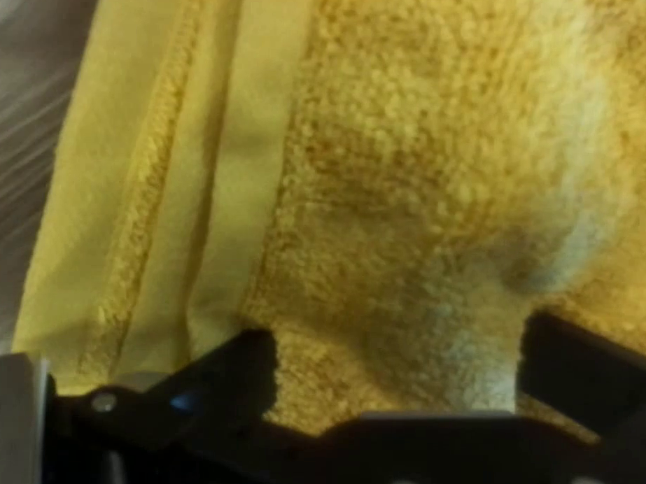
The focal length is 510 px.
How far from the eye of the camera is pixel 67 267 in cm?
12.3

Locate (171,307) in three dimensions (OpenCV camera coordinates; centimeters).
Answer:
(-4.0, 1.7, 13.1)

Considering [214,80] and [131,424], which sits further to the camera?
[214,80]

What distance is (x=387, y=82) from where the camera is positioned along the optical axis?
0.117m

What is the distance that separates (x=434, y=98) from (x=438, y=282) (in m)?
0.045

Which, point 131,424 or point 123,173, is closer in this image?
point 131,424

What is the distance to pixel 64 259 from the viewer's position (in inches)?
4.80

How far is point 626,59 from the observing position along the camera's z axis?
127mm

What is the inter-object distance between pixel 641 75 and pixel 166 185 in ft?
0.385

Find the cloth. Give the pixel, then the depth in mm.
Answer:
[440,166], 121 mm

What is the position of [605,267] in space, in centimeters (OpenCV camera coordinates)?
(7.4, 0.7, 14.0)

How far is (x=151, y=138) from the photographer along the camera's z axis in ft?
0.393

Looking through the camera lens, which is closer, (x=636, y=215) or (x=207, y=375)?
(x=207, y=375)

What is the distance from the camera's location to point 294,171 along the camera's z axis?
122mm

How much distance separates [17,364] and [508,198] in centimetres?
11.3

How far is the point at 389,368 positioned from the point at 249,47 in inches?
3.51

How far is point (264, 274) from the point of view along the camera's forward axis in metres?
0.129

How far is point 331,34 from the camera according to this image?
11.7 centimetres
